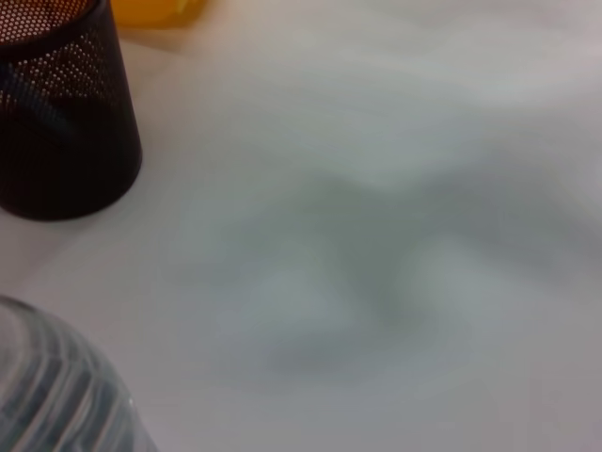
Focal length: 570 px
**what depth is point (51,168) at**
10 inches

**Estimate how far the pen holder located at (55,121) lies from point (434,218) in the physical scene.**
7 inches

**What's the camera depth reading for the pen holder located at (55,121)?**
9 inches

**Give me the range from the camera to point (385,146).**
13 inches

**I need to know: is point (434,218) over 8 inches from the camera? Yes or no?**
yes

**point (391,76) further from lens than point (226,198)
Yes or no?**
yes

